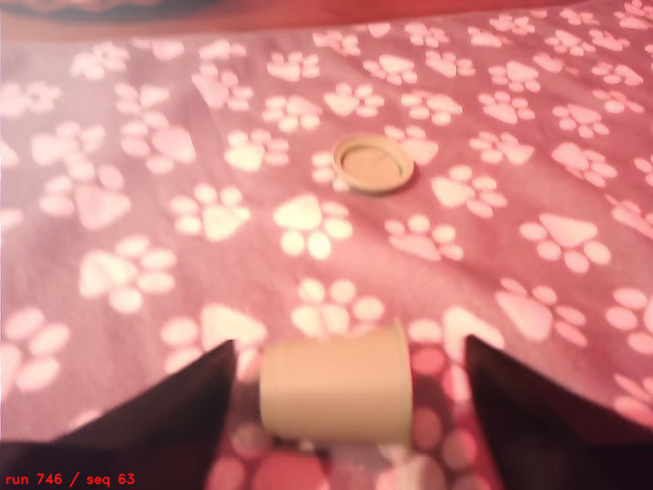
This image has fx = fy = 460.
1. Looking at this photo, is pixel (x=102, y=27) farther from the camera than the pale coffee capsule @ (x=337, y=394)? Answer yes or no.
Yes
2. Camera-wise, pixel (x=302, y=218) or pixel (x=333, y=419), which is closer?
pixel (x=333, y=419)
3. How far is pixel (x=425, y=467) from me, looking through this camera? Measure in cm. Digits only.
12.6
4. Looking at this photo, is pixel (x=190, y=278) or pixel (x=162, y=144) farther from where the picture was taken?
pixel (x=162, y=144)
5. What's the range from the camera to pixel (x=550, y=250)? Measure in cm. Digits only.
18.8
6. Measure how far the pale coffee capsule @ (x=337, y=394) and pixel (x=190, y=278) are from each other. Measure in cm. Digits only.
7.6
